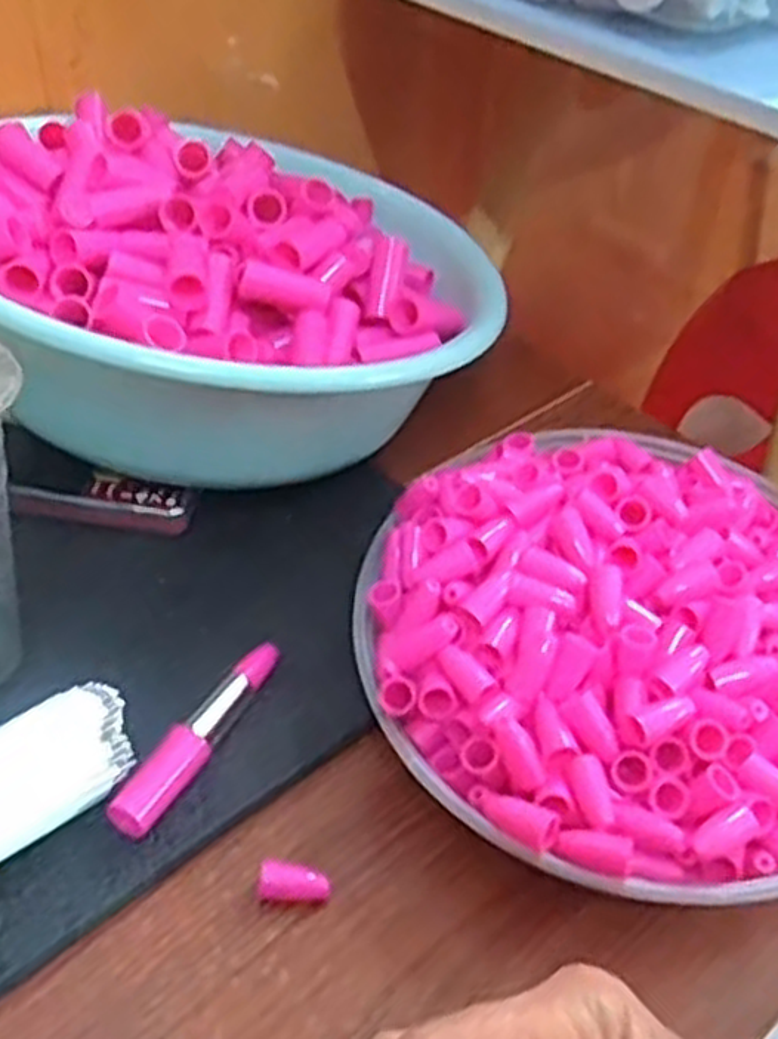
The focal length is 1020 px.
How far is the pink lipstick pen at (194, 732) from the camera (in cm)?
41.3
